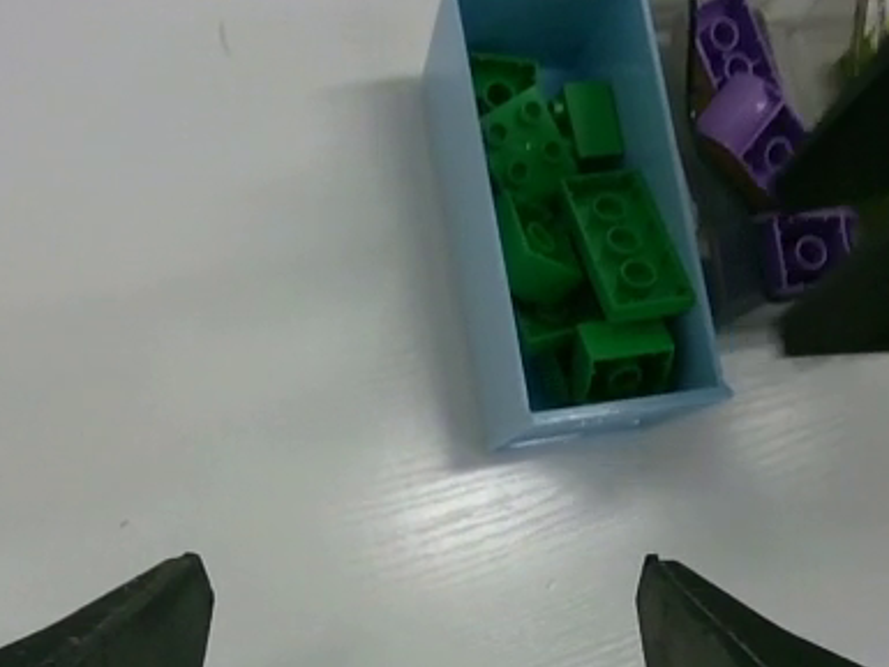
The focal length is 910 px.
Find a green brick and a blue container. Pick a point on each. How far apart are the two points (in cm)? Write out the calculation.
Green brick: pixel (583, 111), depth ≈ 35.7 cm
Blue container: pixel (578, 19), depth ≈ 35.7 cm
Difference across the image ≈ 3.7 cm
Depth difference = 35.7 - 35.7 = 0.0 cm
Distance = sqrt(difference across the image^2 + depth difference^2) = sqrt(3.7^2 + 0.0^2) = 3.7 cm
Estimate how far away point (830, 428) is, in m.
0.398
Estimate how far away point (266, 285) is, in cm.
36.1
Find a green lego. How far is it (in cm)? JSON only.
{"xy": [633, 266], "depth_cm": 32.8}
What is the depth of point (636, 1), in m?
0.333
